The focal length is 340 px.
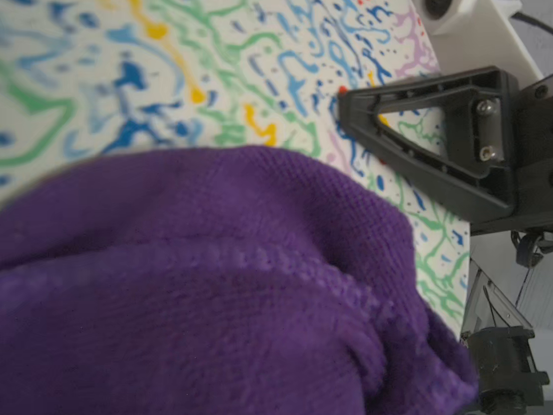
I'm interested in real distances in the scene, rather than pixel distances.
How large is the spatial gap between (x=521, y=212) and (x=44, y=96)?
0.15m

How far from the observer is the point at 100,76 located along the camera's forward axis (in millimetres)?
73

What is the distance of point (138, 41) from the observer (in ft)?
0.26

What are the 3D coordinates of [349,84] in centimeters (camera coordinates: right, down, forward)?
(2.8, -4.3, 12.3)

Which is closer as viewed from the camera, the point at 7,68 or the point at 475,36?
the point at 7,68

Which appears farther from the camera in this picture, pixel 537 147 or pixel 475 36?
pixel 475 36

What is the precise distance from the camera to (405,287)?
0.225 feet

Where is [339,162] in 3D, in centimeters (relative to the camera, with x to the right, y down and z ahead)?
(2.1, -1.4, 11.1)

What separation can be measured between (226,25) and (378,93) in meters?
0.06

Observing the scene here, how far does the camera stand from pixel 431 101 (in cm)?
13.2

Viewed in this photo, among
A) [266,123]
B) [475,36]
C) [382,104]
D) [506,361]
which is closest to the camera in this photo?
[266,123]

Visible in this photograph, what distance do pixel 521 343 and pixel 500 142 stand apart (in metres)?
0.33

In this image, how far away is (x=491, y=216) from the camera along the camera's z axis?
12.9cm

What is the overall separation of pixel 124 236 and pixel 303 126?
2.50 inches

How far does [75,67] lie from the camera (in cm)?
7.1

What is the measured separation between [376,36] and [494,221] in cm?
8.6

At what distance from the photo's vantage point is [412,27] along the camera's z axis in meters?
0.15

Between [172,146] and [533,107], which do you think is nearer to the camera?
[172,146]

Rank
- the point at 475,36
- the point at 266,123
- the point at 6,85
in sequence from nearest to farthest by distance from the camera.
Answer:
the point at 6,85
the point at 266,123
the point at 475,36

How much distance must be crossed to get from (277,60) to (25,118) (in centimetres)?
6.8

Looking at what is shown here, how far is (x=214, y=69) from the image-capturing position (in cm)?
8.9

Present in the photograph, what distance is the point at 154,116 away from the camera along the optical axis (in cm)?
7.8

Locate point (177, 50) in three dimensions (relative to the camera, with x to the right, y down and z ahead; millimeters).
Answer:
(-24, -37, 84)
